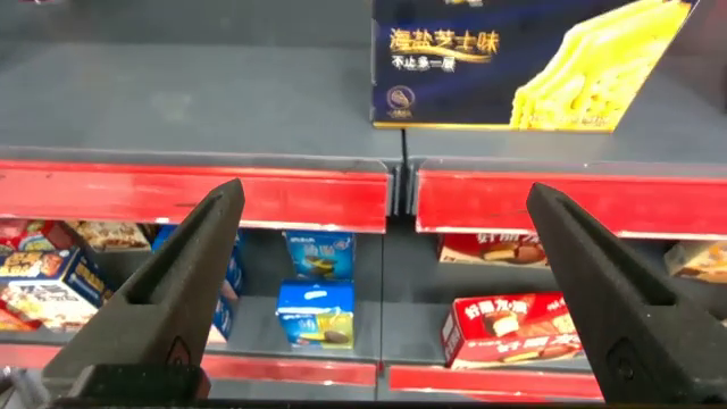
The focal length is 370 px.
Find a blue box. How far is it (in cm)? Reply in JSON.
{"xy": [314, 311], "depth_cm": 46.3}
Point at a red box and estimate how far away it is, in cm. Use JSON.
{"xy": [506, 330], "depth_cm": 46.1}
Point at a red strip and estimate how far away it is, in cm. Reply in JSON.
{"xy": [148, 193], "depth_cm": 24.3}
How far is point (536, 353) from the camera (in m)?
0.498
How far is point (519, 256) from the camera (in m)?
0.618
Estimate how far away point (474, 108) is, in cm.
23.8
